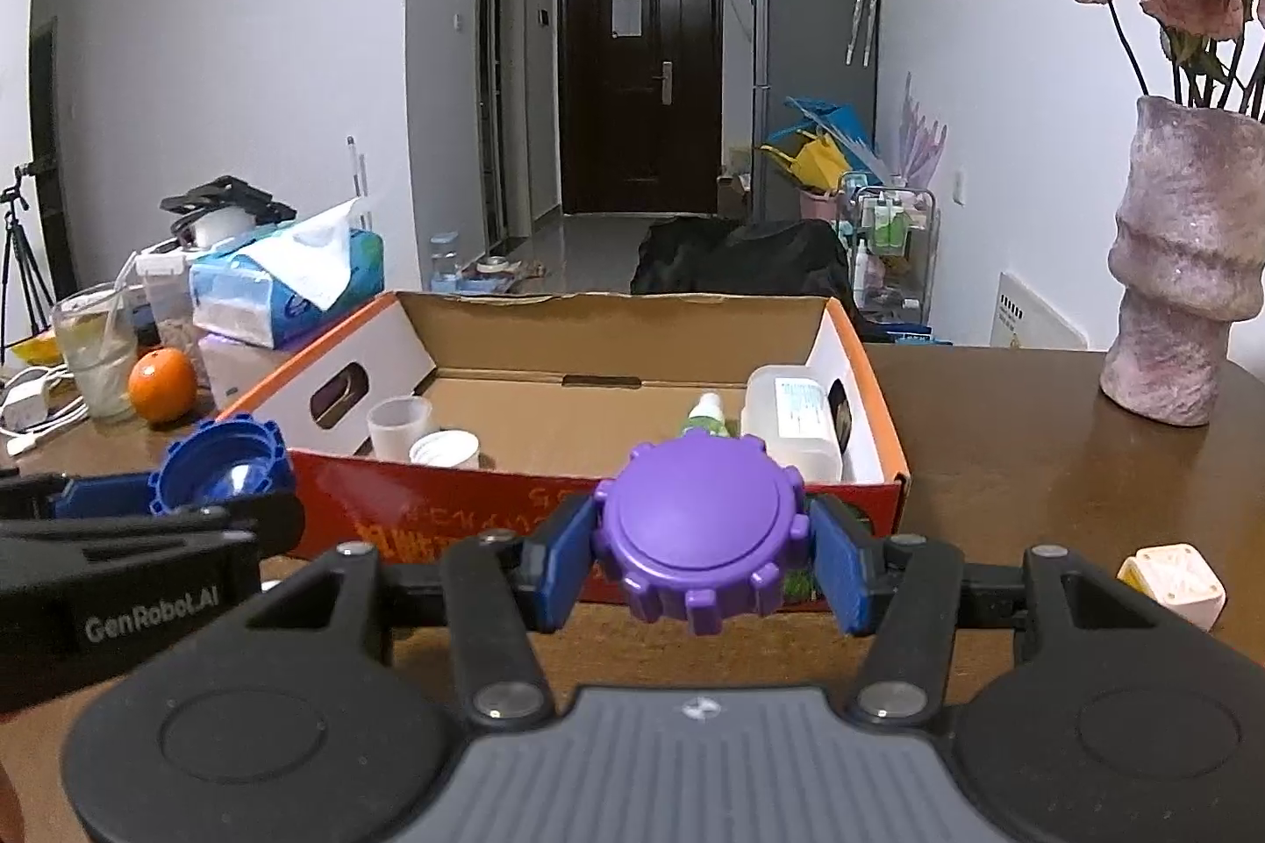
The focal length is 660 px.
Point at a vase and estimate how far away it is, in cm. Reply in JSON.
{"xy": [1184, 266], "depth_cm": 36.9}
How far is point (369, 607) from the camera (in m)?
0.071
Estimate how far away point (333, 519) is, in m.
0.265
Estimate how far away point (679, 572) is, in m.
0.125
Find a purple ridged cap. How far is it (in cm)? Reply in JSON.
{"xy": [698, 532], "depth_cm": 13.2}
